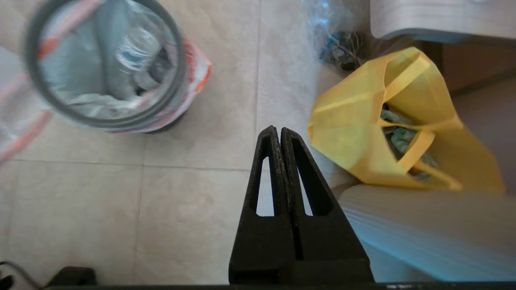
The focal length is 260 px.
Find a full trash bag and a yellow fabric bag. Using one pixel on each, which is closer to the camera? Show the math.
Full trash bag: pixel (80, 68), depth: about 47.9 cm
Yellow fabric bag: pixel (363, 133), depth: about 58.1 cm
Compare the depths: 47.9 < 58.1
Closer: full trash bag
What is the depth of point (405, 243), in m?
0.415
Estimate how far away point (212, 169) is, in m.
0.724
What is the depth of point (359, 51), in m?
0.729
